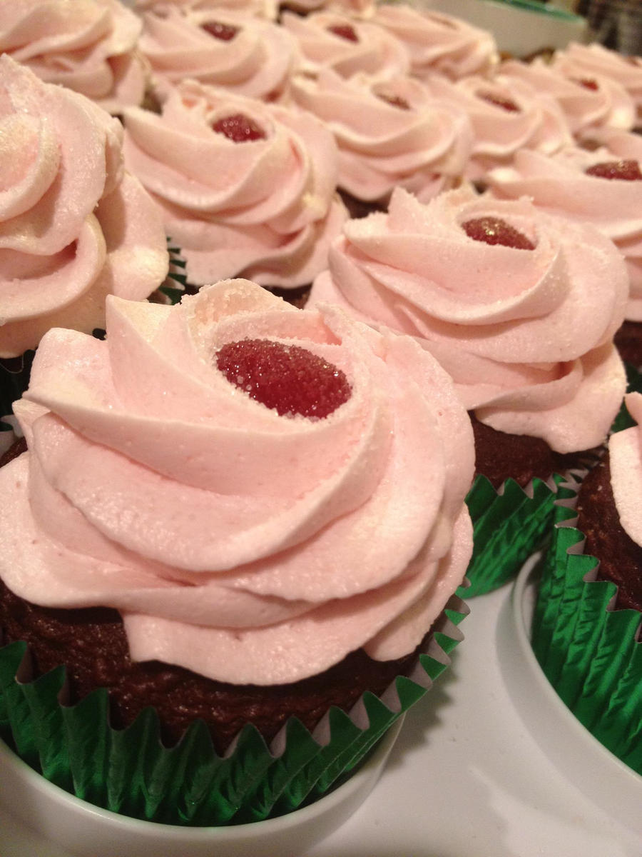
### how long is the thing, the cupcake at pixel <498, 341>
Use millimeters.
roughly 73 mm

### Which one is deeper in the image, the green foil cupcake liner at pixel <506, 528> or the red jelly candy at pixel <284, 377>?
the green foil cupcake liner

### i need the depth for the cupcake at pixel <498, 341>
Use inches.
roughly 9.1 in

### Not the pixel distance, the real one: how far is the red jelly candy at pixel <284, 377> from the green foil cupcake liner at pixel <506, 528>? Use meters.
roughly 0.078 m

